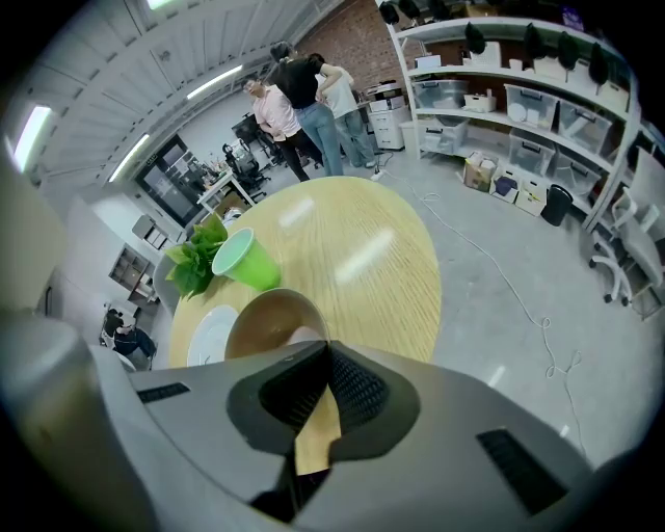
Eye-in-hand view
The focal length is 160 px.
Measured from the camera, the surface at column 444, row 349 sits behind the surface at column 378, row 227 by 44.0 cm.
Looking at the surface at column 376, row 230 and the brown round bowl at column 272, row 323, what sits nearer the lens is the brown round bowl at column 272, row 323.
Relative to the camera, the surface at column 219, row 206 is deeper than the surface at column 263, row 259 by 169.5 cm.
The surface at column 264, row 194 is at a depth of 279.8 cm.
